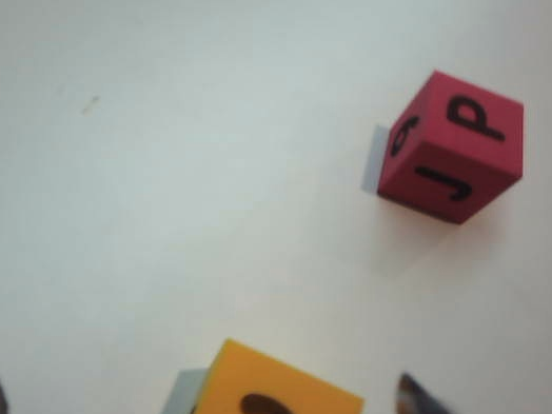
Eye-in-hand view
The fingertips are 10.7 centimeters off the table.
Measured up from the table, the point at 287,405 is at 5.0 centimeters.
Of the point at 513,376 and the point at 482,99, the point at 513,376 is lower.
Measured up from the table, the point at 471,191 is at 2.9 centimeters.
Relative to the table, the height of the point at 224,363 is 5.0 centimeters.
